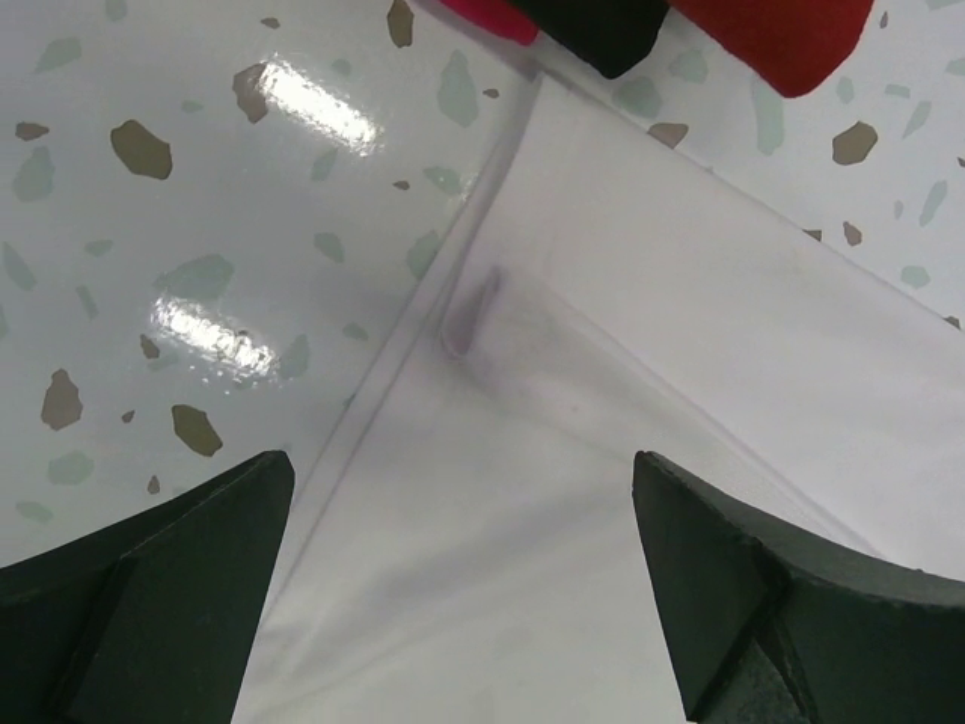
**What's the fingertip-to-target distance if the target is the cloth located at (504, 26)?**
~12.9 cm

